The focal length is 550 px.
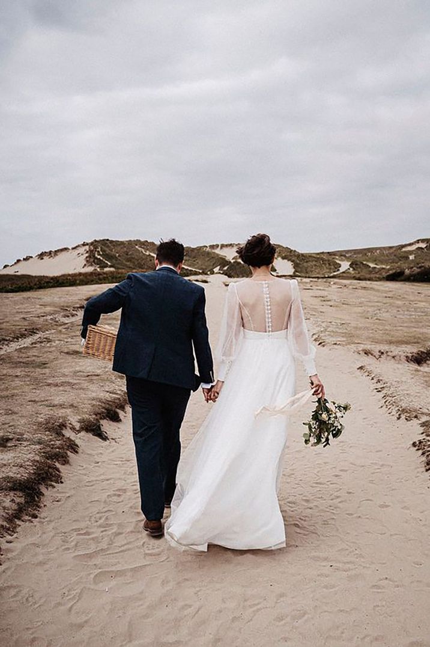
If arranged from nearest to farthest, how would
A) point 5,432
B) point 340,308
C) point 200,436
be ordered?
point 200,436 < point 5,432 < point 340,308

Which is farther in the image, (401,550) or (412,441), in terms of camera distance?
(412,441)

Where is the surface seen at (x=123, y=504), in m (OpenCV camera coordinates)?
(-1.09, 2.15, 6.50)

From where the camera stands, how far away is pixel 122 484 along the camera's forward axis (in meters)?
7.12

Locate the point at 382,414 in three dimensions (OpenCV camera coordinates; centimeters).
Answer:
(321, 175, 1050)

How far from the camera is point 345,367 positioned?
14711mm

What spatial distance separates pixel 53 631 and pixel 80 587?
58cm

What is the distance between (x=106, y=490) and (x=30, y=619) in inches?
105

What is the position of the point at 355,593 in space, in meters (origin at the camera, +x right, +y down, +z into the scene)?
(1.17, 2.24, 4.54)

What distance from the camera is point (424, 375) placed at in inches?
529

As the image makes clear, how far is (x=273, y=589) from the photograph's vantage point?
15.0 feet

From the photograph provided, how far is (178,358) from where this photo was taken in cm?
525

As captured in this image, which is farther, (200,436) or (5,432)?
(5,432)

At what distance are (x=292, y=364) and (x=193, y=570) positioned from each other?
210cm

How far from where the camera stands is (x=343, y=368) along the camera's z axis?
14.7 meters

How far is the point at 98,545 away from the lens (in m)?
5.50

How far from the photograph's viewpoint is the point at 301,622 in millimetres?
4168

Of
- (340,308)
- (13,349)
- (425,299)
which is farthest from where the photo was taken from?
(425,299)

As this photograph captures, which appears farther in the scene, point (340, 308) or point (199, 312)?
point (340, 308)

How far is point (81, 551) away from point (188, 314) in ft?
8.38

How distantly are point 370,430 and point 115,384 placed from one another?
5.64 metres

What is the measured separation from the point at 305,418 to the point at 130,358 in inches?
260

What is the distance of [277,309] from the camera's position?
17.3 feet
